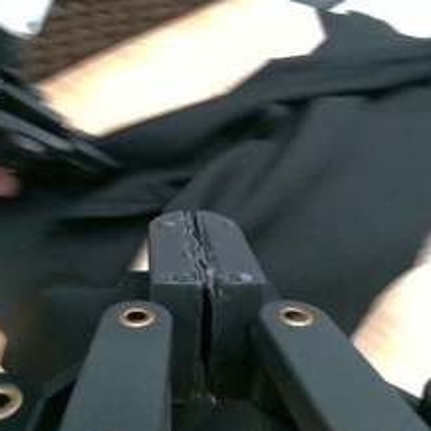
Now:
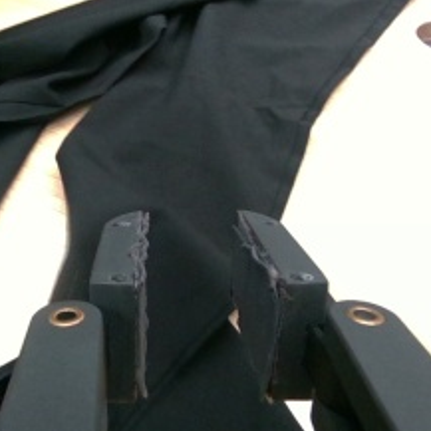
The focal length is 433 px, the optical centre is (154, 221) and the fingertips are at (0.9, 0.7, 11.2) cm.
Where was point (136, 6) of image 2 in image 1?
[259, 103]
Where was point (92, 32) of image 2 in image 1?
[213, 129]
